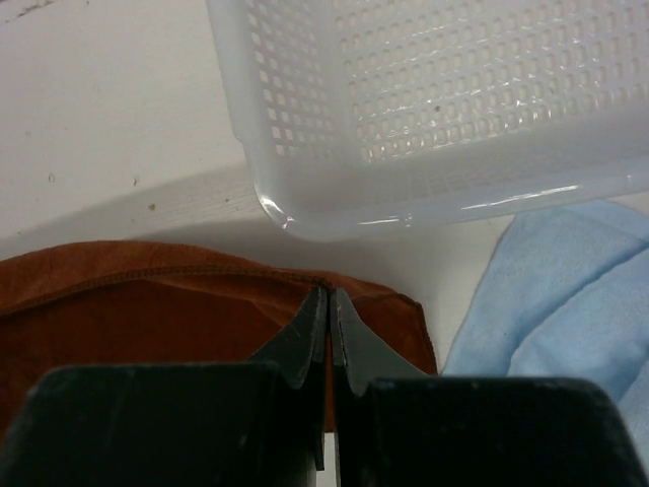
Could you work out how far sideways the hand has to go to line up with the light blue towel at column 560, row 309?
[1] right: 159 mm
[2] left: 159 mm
[1]
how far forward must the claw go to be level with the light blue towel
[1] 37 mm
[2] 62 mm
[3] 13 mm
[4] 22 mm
[2]
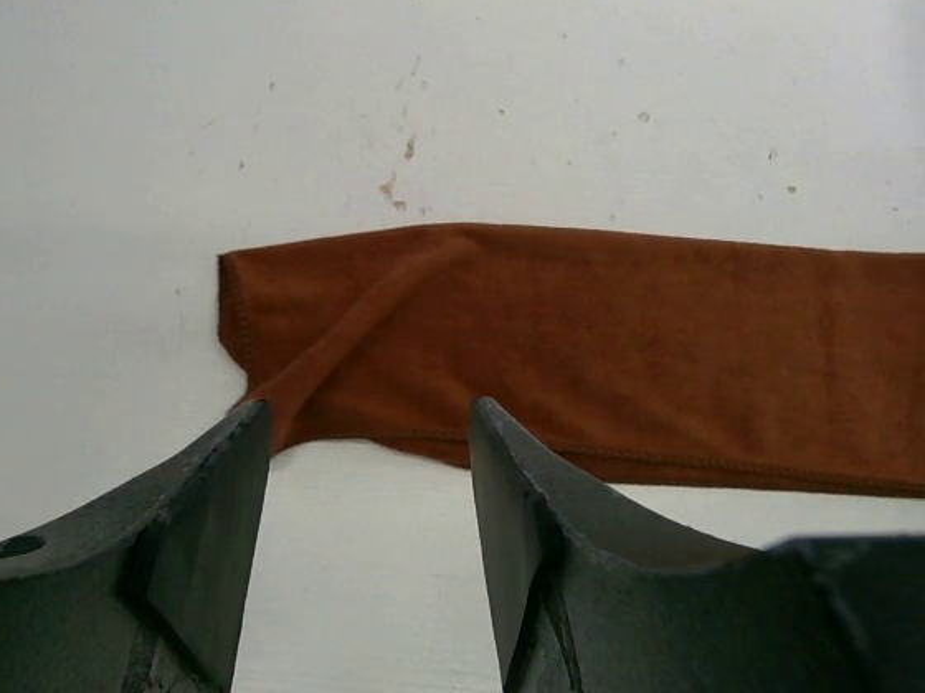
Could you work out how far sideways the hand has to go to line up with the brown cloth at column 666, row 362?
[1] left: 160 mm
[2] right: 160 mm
[2]
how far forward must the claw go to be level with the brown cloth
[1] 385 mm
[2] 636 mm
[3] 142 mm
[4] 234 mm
[3]
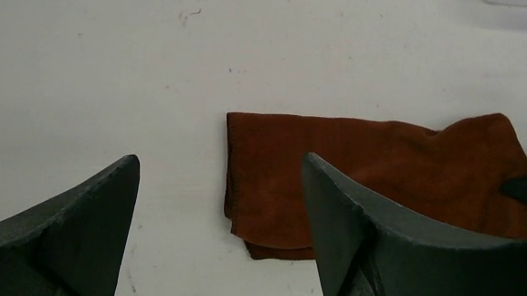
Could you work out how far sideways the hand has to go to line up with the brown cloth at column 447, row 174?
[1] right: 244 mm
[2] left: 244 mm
[1]
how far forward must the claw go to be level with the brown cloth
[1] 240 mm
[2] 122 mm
[2]
